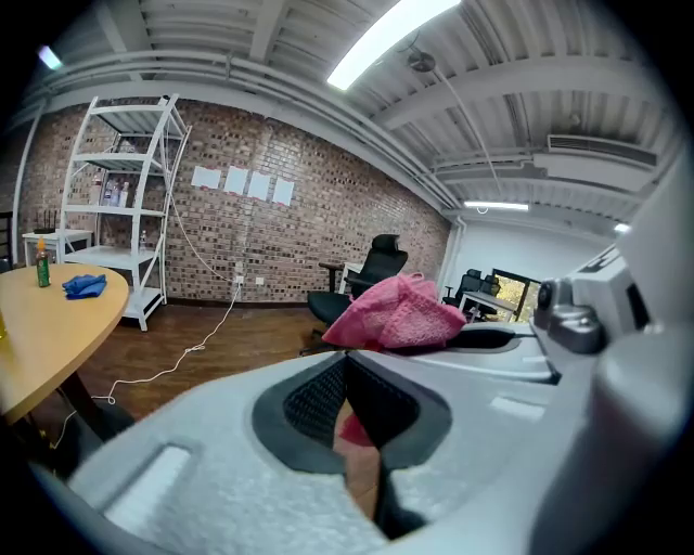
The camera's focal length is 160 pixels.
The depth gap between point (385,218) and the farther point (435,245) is 122 cm.
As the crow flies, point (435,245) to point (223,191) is 453 cm.
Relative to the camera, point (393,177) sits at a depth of 266 cm.
